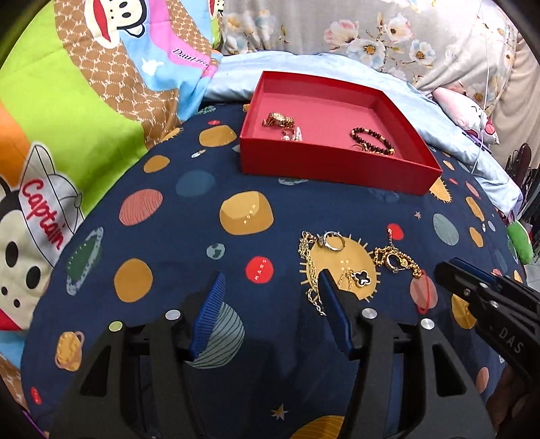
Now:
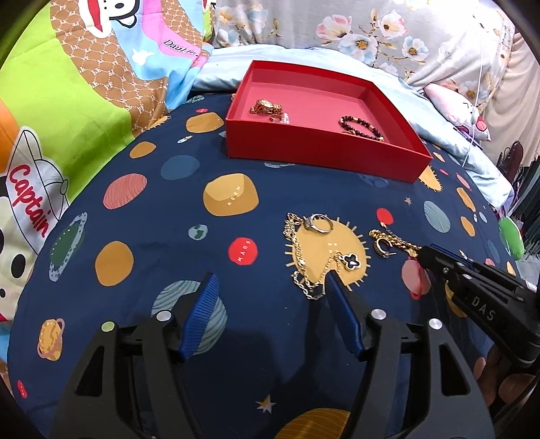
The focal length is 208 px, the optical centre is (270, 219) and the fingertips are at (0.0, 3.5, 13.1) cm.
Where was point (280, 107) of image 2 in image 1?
[292, 120]
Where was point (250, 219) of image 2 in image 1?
[266, 238]
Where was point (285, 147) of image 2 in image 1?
[298, 163]
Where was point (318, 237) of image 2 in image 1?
[331, 254]
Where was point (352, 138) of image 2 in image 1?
[364, 155]
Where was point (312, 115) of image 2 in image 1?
[324, 127]
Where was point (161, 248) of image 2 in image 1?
[179, 266]
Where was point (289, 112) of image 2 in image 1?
[301, 125]
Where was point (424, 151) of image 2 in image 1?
[434, 164]
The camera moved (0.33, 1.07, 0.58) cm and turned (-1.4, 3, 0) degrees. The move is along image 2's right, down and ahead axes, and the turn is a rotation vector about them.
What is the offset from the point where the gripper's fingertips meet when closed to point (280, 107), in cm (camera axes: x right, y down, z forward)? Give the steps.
In image 1: (292, 120)
Lens distortion: too large to triangulate
Depth ≈ 26.6 cm
Right of the camera ≈ 1.5 cm
Down from the camera ≈ -16.1 cm
Offset = (right, down, depth) - fingertips = (1.5, -16.1, 26.6) - (0.0, 3.5, 13.1) = (1.5, -19.6, 13.5) cm
Is that point where the fingertips would close? no
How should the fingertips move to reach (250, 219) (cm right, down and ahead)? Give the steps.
In image 1: (266, 238)
Lens distortion: small
Without the rotation = (266, 238) rotated by (1.4, -3, 0) degrees = (255, 233)
Shift in y = 233 - 219 = 14 px
Pixels from centre = 233 - 219 = 14 px
Depth = (focal length × move down - pixels from centre × move ahead) / shift = (208 × 1.07 - 14 × 0.58) / 14 = (222.56 - 8.12) / 14 = 214.44 / 14 = 15.3 cm
Right of the camera = (x - centre x) × depth / focal length = (250 - 270) × 15.3 / 208 = -1.5 cm
Down from the camera = (y - centre y) × depth / focal length = (219 - 219) × 15.3 / 208 = 0.0 cm
Offset = (right, down, depth) - fingertips = (-1.5, 0.0, 15.3) - (0.0, 3.5, 13.1) = (-1.5, -3.5, 2.2) cm
Is that point where the fingertips would close? no
